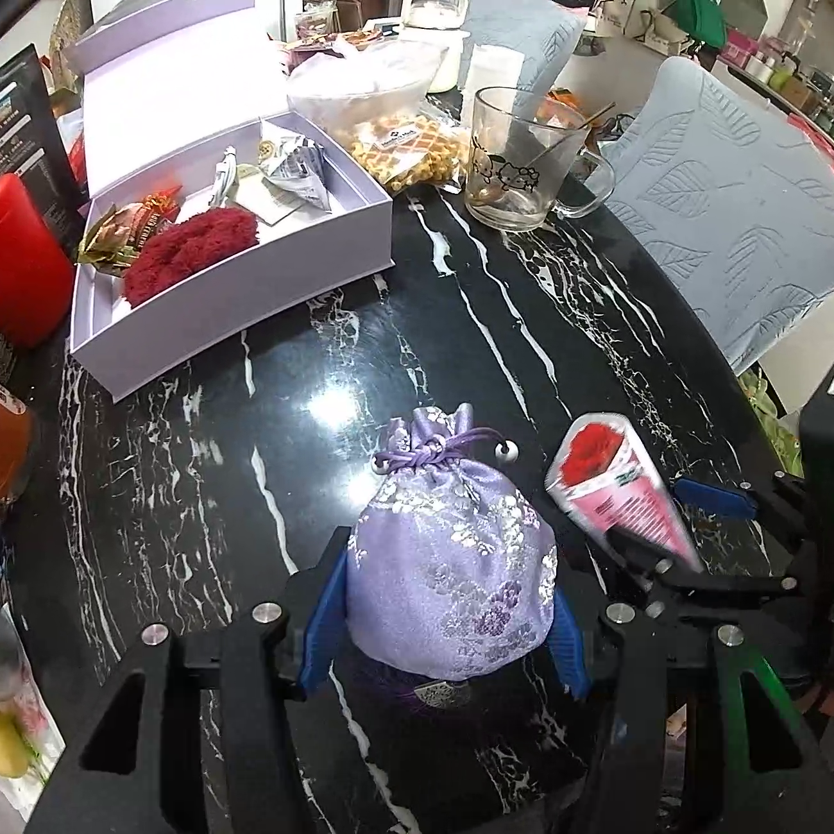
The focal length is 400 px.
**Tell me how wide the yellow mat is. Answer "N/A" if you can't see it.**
N/A

